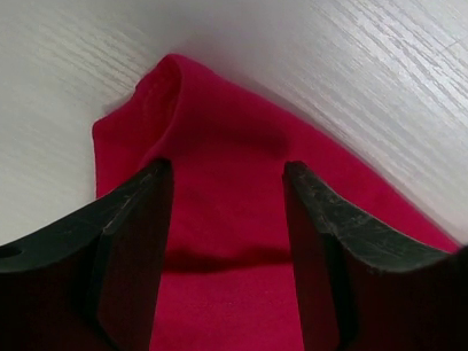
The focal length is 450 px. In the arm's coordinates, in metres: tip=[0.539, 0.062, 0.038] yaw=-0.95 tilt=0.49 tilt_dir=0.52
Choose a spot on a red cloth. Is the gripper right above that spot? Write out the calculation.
Red cloth: pixel (226, 324)
Spot straight below the gripper: (226, 154)
Error right in the picture ≈ -0.003 m
Error up in the picture ≈ -0.079 m
Picture right, in the arm's axes = (cos(yaw), sin(yaw)) = (cos(-0.95), sin(-0.95)) = (0.582, -0.813)
Picture up, in the arm's axes = (-sin(yaw), cos(yaw)) = (0.813, 0.582)
Move = error right × picture right + error up × picture up = -0.003 × (0.582, -0.813) + (-0.079) × (0.813, 0.582) = (-0.066, -0.044) m
Target = tip + move = (0.539, 0.062) + (-0.066, -0.044) = (0.473, 0.018) m
Distance to move = √((-0.066)² + (-0.044)²) = 0.079 m
Lined up (within 0.02 m)? 0.079 ≥ 0.02, so no
